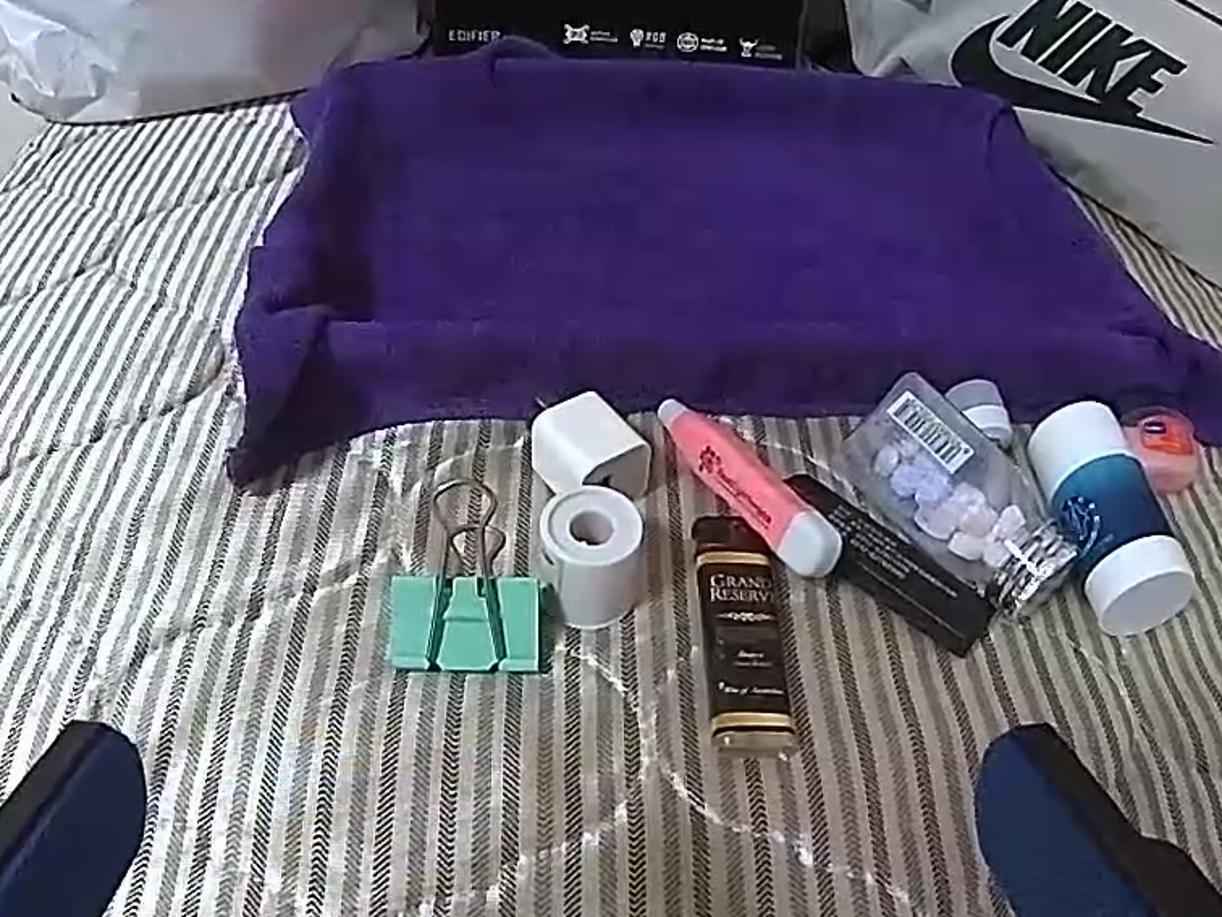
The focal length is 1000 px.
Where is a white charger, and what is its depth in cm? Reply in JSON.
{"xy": [589, 445], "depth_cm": 30.0}
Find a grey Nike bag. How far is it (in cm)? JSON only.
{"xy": [1179, 38], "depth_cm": 38.2}
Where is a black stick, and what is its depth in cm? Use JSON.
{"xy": [888, 563], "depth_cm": 29.0}
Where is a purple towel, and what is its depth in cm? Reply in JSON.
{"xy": [678, 232], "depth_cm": 41.5}
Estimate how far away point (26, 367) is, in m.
0.35
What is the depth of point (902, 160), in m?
0.46
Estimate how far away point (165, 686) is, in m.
0.26
